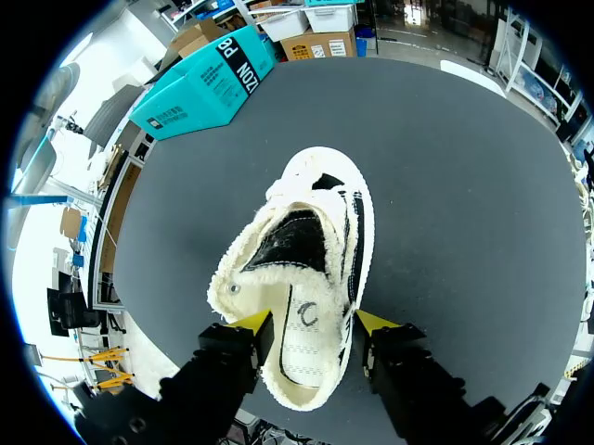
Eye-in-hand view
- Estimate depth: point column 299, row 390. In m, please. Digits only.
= 0.152
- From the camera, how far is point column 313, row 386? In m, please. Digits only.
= 0.159
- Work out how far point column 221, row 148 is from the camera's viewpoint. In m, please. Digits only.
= 0.296
